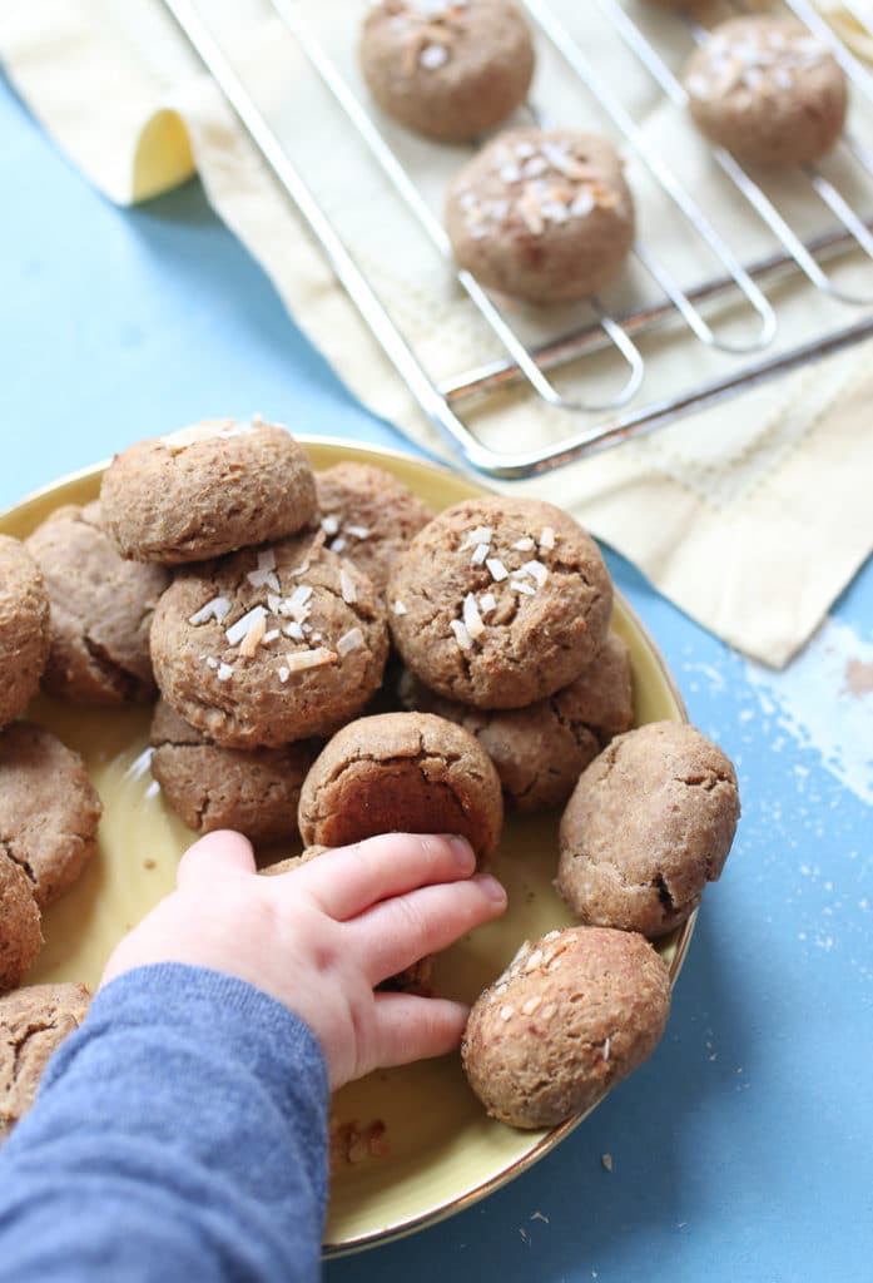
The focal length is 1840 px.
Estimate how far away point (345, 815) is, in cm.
42.3
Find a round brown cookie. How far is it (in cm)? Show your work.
Pixel: (269, 644)
Endpoints: (157, 670), (382, 619)
Size in the image = √((382 - 157)² + (670 - 619)²) = 231 px
Physical size ≈ 5.4 cm
Depth = focal length · physical size / size in the image = 1840 · 5.4 / 231 = 43.0 cm
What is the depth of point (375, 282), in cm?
55.8
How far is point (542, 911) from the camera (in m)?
0.449
